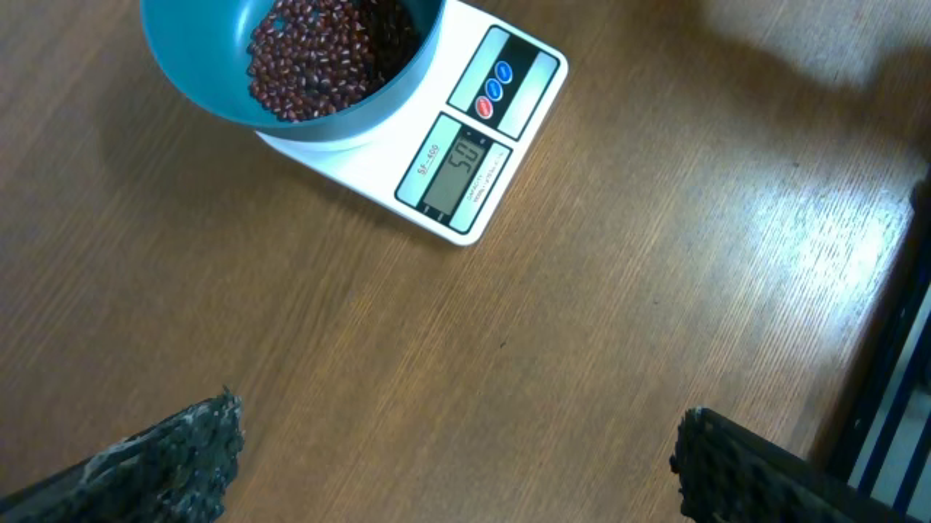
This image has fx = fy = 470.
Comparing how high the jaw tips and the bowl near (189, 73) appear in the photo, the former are lower.
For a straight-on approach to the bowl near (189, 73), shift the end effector 0.154 metres to the left and 0.052 metres up.
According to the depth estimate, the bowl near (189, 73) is 0.261 metres from the camera.
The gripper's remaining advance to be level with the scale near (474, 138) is 0.252 metres.
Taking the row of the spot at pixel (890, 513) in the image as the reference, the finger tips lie above it.
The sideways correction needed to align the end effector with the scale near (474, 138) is 0.006 metres to the right.
